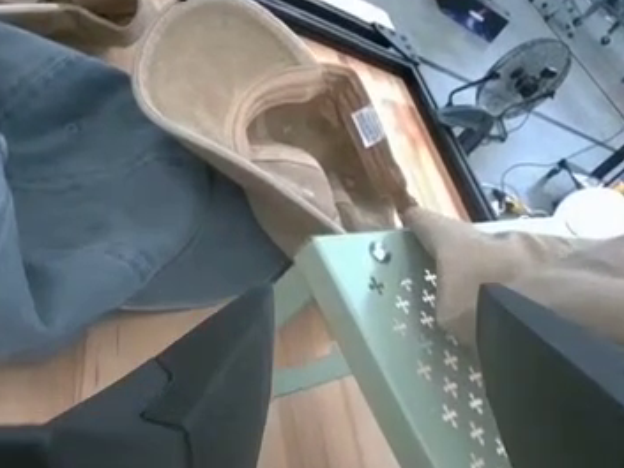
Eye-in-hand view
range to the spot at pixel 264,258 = 379 mm
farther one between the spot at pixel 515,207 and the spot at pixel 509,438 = the spot at pixel 515,207
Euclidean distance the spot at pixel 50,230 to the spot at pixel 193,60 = 129 mm
